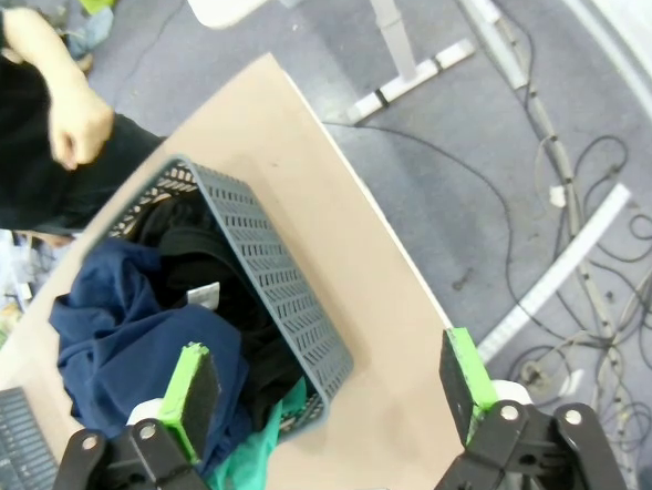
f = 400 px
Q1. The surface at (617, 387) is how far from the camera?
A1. 105.1 cm.

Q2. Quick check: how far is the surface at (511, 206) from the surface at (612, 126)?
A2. 47.4 cm.

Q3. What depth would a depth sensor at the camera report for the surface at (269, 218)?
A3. 48.9 cm.

